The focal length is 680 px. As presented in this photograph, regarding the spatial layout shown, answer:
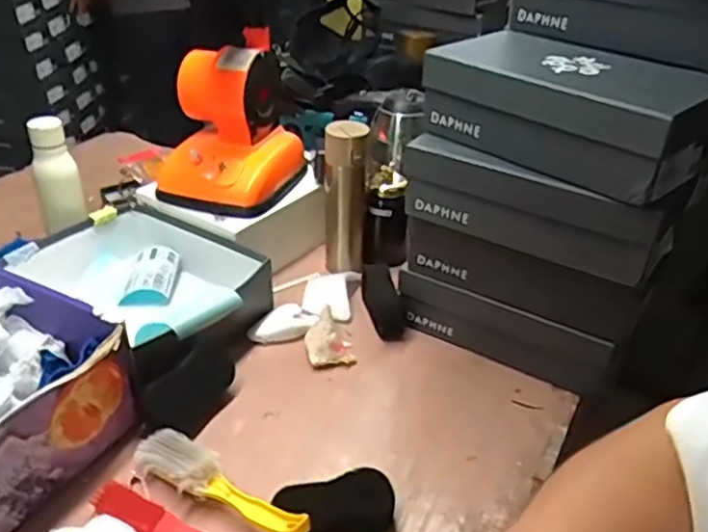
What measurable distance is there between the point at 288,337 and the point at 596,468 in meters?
0.628

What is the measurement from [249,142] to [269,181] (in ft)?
0.215

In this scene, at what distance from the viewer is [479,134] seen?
0.782 meters

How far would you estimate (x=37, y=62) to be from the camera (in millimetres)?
2235

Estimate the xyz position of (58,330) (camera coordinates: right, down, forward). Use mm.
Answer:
(-352, 76, 799)

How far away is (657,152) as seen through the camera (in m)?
0.647

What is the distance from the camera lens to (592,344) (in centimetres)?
80.9

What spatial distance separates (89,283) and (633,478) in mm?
883

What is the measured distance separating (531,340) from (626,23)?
1.274ft

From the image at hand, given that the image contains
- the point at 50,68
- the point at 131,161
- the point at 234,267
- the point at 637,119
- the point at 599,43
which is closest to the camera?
the point at 637,119

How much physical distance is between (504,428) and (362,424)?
0.550 ft

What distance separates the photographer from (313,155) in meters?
1.165

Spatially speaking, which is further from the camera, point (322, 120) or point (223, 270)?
point (322, 120)

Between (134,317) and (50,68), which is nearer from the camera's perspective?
(134,317)

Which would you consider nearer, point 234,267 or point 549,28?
point 549,28

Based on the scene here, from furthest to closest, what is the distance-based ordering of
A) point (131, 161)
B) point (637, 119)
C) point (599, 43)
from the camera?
1. point (131, 161)
2. point (599, 43)
3. point (637, 119)

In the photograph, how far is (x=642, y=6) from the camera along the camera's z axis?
0.772 m

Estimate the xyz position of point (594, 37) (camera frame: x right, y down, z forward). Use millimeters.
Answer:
(286, -271, 822)

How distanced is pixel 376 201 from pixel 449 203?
0.230 m

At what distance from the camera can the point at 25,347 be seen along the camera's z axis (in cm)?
78.6

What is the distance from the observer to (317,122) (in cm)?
128.2

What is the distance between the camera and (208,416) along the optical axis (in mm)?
831

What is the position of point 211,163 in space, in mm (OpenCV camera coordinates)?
(-210, -151, 1005)
